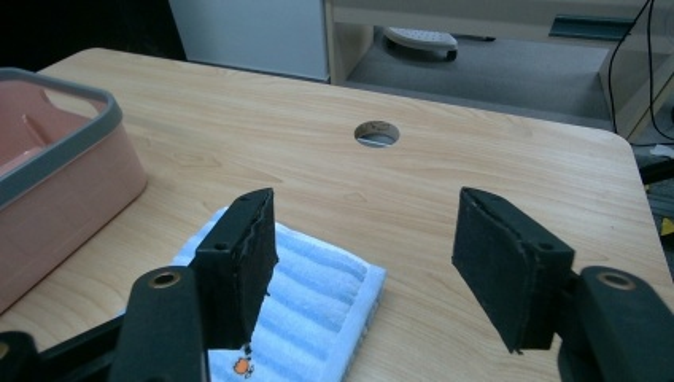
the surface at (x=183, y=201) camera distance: 320 mm
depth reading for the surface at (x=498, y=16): 1138 mm
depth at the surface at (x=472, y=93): 1496 mm
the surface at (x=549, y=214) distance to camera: 288 mm
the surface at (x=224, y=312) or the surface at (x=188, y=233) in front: the surface at (x=224, y=312)
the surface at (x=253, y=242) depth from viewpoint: 79 mm
